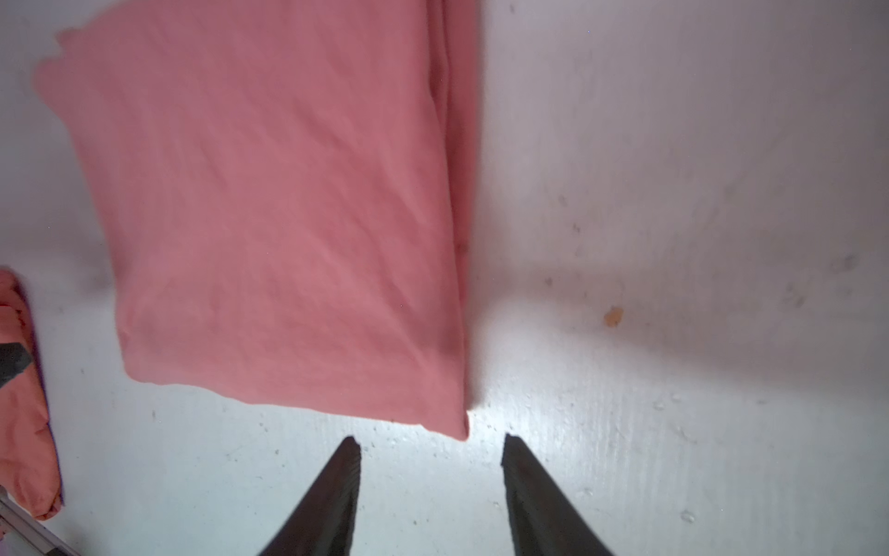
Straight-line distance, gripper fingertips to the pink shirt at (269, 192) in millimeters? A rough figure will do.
130
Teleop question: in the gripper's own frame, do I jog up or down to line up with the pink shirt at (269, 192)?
up
